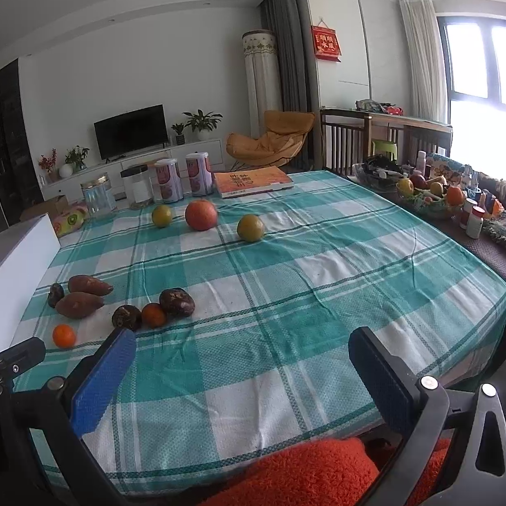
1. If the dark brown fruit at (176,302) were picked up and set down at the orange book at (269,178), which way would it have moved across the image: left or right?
right
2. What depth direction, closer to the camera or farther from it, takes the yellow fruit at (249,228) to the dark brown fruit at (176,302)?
closer
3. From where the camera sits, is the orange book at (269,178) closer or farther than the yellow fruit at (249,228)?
farther
